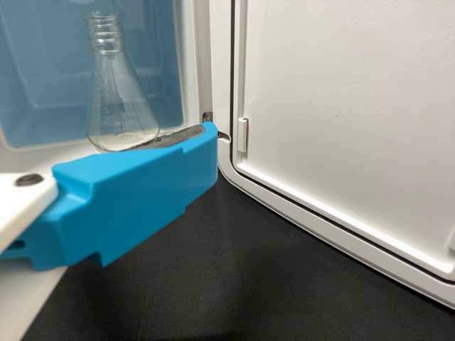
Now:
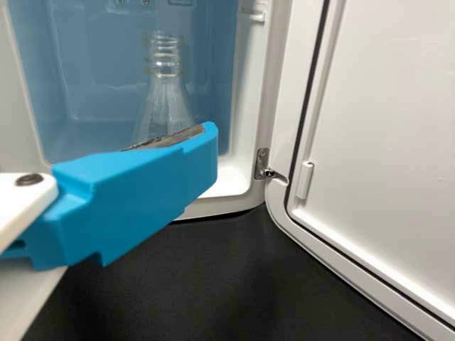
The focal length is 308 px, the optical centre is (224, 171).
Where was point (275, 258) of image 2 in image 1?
[226, 208]
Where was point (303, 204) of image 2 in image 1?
[246, 157]
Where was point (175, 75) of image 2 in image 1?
[118, 50]
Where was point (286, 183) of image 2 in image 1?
[229, 140]
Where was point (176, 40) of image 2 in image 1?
[113, 17]
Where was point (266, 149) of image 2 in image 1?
[210, 112]
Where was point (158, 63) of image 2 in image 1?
[100, 40]
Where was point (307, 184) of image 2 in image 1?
[245, 138]
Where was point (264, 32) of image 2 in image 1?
[190, 2]
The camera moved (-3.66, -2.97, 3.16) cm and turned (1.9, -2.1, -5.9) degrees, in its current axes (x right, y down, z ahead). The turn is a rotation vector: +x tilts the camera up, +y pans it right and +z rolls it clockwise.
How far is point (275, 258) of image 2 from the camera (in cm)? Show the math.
Match in image 1: (226, 208)
Lens distortion: small
Corrected for the turn = (226, 208) rotated by (-1.9, 2.1, 5.9) degrees = (233, 219)
Disparity in x = 233 − 275 = -42 px
Pixels from centre = 233 − 224 = 9 px
Depth = (focal length × move right − pixels from centre × move ahead) / disparity = (308 × (-3.66) − 9 × 3.16) / (-42) = (-1127.28 − 28.44) / (-42) = -1155.72 / (-42) = 27.5 cm
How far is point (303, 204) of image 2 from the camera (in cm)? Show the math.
Match in image 1: (246, 157)
Lens distortion: small
Corrected for the turn = (246, 157) rotated by (-1.9, 2.1, 5.9) degrees = (258, 170)
Disparity in x = 258 − 303 = -45 px
Pixels from centre = 258 − 224 = 34 px
Depth = (focal length × move right − pixels from centre × move ahead) / disparity = (308 × (-3.66) − 34 × 3.16) / (-45) = (-1127.28 − 107.44) / (-45) = -1234.72 / (-45) = 27.4 cm
